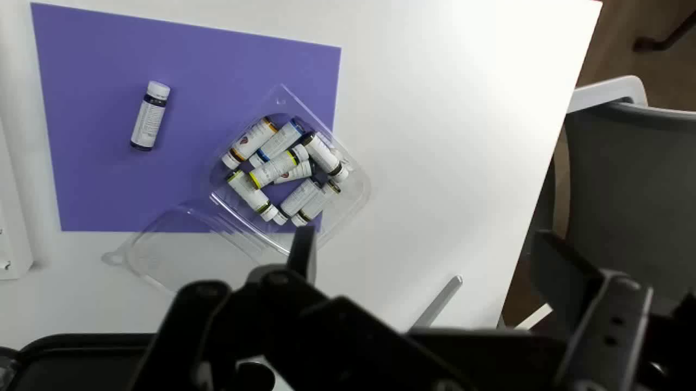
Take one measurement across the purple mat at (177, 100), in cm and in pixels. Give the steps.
Physical span ≈ 22.5 cm
Endpoints: (166, 208), (186, 25)
Apparent span = √((186 − 166)² + (208 − 25)²) = 184 px
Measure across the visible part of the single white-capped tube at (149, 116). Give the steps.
Physical span ≈ 7.9 cm
Endpoints: (139, 149), (160, 83)
Apparent span = √((160 − 139)² + (149 − 83)²) = 69 px
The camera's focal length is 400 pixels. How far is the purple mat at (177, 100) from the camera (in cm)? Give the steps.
Distance from the camera = focal length × physical span ÷ apparent span = 400 × 22.5 ÷ 184 = 48.9 cm
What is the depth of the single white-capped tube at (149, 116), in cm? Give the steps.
Distance from the camera = focal length × physical span ÷ apparent span = 400 × 7.9 ÷ 69 = 45.8 cm
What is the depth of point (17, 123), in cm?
44.0
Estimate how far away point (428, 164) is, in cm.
59.7
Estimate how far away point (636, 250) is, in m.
0.863
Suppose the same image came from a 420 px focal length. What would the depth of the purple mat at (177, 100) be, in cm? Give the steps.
Distance from the camera = focal length × physical span ÷ apparent span = 420 × 22.5 ÷ 184 = 51.4 cm
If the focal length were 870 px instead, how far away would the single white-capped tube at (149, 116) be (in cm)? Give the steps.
Distance from the camera = focal length × physical span ÷ apparent span = 870 × 7.9 ÷ 69 = 99.6 cm
